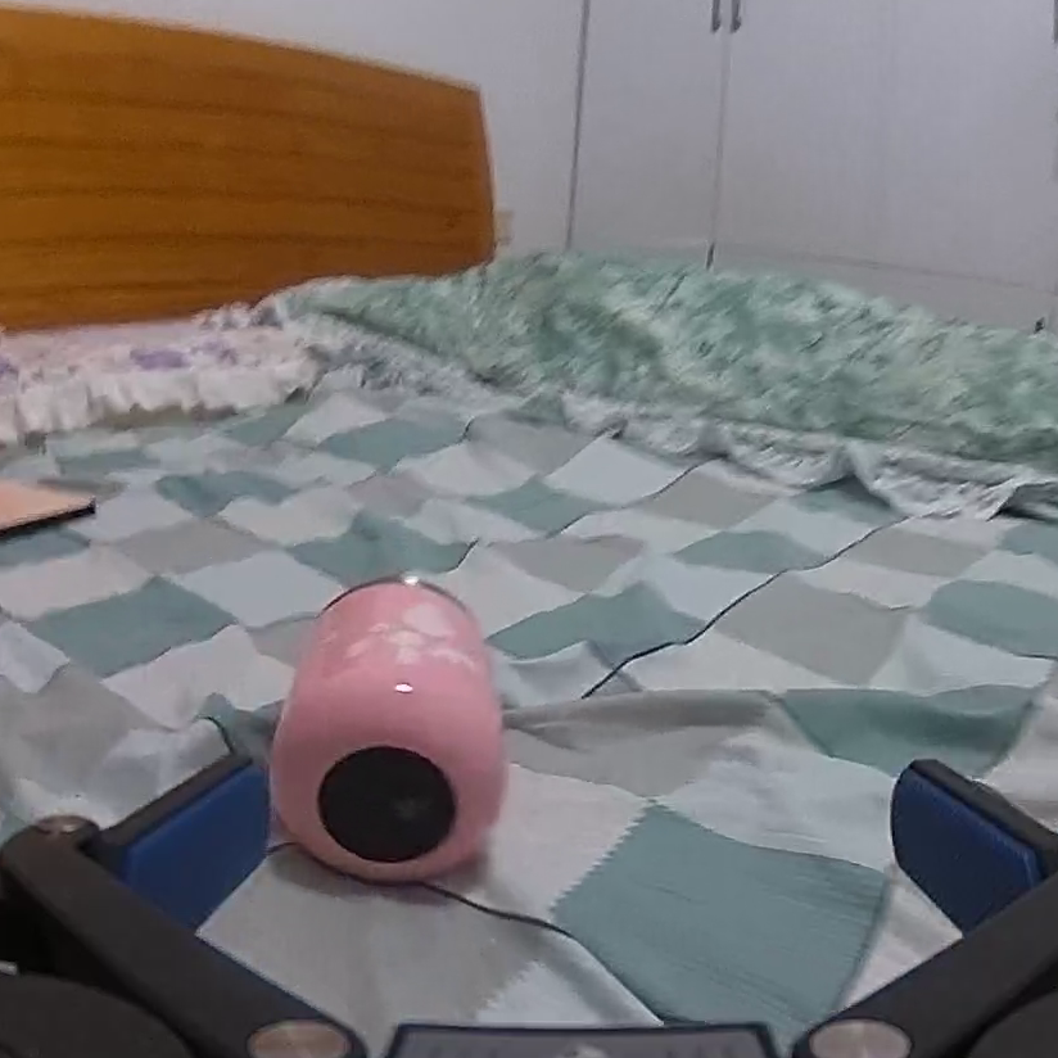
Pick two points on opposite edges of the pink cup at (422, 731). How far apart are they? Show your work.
Physical span: about 7.6 cm
Endpoints: (276, 731), (505, 731)
Span in the image = 505 - 276 = 229 px
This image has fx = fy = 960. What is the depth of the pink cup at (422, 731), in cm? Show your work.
Distance from the camera = focal length * physical span / span in the image = 960 * 7.6 / 229 = 31.9 cm
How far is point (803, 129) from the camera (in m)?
2.081
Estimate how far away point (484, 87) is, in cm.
210.0
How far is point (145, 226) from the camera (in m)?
1.355
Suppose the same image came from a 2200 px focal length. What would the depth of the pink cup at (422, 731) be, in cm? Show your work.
Distance from the camera = focal length * physical span / span in the image = 2200 * 7.6 / 229 = 73.0 cm
